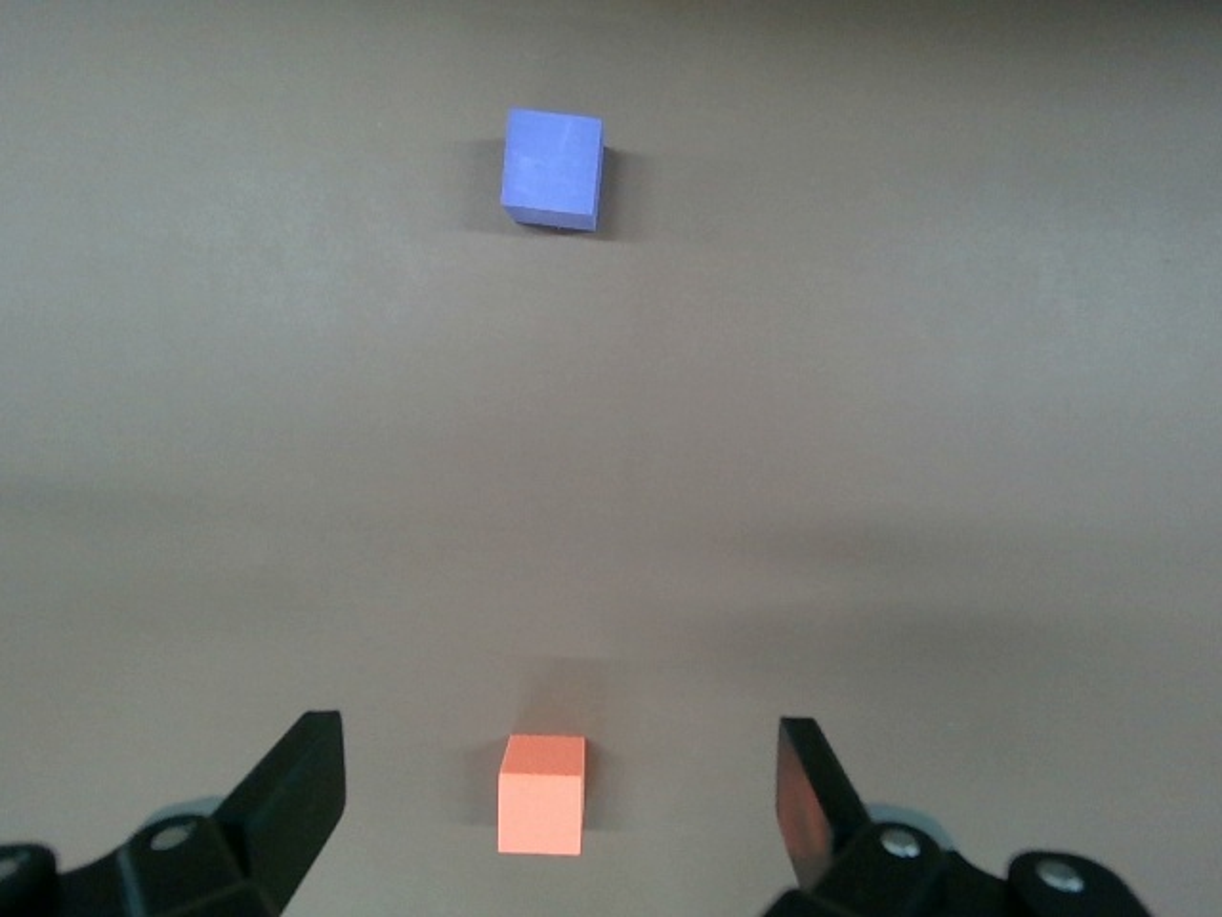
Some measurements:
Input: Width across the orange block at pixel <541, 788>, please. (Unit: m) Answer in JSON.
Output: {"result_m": 0.061}
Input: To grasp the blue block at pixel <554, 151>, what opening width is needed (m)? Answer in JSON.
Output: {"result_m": 0.061}
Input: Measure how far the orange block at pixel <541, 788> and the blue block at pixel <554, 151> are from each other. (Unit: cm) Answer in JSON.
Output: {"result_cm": 43.7}
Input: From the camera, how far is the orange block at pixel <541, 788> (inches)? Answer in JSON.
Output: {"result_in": 21.0}
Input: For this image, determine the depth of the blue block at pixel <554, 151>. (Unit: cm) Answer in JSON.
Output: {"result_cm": 46.5}
